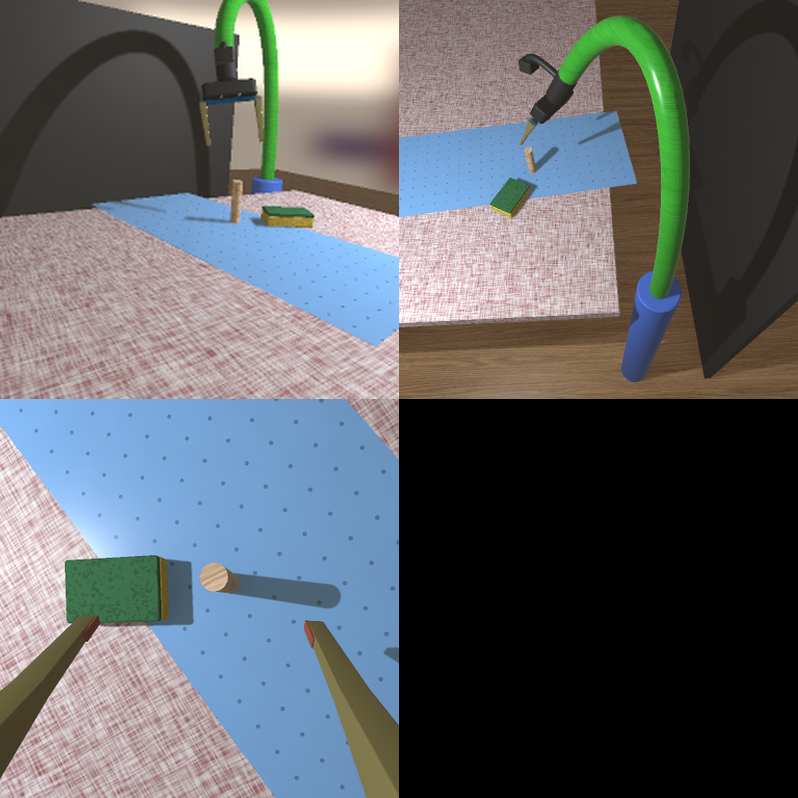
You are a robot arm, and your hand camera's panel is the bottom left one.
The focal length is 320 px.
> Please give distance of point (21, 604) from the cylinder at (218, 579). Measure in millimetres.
227
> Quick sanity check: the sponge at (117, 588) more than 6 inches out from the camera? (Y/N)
Y
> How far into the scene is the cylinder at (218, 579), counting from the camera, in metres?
0.21
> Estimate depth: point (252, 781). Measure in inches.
11
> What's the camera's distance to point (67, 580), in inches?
11
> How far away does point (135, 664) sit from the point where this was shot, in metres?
0.30
